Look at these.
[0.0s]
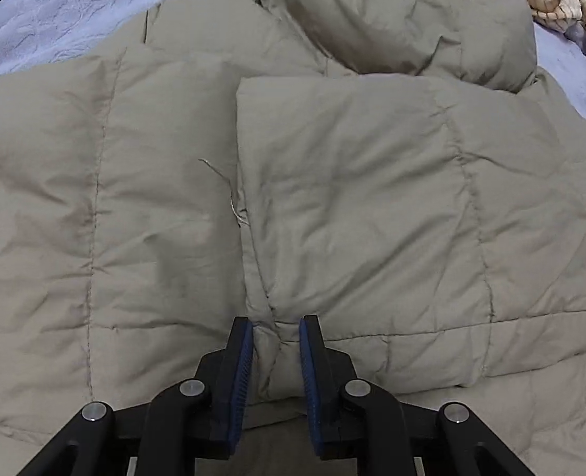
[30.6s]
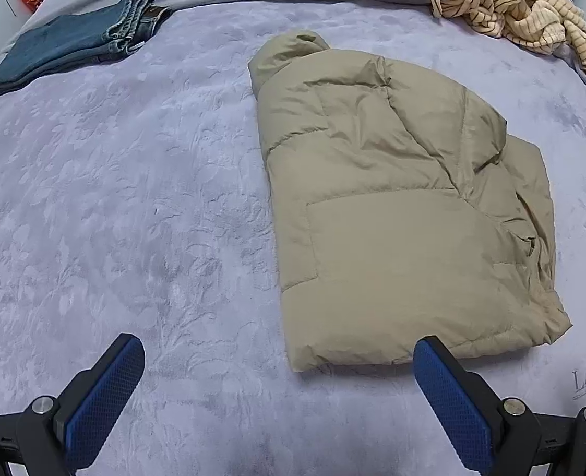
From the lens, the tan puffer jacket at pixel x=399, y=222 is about 242 millimeters away.
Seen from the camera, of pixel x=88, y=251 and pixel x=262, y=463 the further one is pixel x=88, y=251.
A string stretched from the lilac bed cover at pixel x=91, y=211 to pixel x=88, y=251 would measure 52 millimeters.
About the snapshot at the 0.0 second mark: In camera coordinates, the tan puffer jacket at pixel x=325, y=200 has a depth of 114 millimeters.
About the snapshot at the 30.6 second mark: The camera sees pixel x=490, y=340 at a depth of 205 millimeters.
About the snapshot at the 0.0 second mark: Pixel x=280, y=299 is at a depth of 107 millimeters.
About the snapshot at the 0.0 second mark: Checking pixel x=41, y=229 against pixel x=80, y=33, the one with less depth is pixel x=41, y=229.
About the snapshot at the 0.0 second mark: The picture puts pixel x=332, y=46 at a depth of 161 millimeters.
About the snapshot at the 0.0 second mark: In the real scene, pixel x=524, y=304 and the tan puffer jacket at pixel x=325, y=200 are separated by 96 millimeters, point to point.
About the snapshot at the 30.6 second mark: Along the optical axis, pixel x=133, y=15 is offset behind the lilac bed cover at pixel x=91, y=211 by 127 millimeters.
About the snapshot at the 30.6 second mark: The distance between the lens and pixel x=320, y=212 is 248 millimeters.
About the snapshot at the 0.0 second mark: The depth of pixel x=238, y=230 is 111 millimeters.
